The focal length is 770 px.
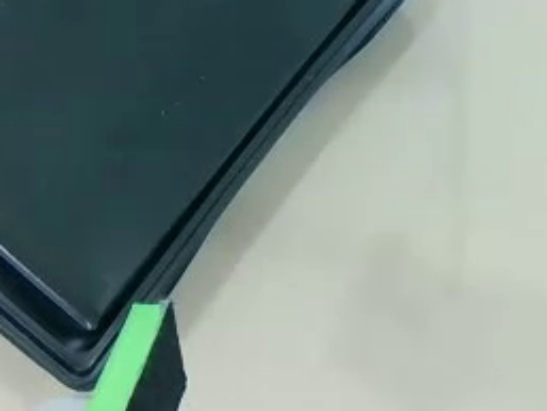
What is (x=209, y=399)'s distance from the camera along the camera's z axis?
0.26 meters

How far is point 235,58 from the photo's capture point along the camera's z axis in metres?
0.27

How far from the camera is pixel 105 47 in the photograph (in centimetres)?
26.5

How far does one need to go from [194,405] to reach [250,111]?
10.5cm

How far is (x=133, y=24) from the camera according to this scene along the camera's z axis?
0.27m

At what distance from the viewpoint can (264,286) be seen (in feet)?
0.86

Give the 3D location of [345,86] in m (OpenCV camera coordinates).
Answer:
(0.025, -0.042, 0.266)

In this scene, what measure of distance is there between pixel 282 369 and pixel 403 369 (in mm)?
43

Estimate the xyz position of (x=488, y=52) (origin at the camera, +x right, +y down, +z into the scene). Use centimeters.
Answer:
(7.8, -5.6, 26.7)

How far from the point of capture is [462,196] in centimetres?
26.6

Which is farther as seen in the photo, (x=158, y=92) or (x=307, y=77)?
(x=158, y=92)

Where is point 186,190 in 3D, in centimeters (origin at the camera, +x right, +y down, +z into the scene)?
(-3.0, -0.5, 26.3)

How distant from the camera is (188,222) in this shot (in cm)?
23.8

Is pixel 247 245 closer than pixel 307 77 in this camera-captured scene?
No

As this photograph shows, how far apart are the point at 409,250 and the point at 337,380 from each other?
0.172 ft

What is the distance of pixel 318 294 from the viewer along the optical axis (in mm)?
264

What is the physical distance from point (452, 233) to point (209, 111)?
0.314 ft

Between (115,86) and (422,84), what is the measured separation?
0.11m

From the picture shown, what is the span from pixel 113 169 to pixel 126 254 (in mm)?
30

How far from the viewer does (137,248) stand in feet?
0.86
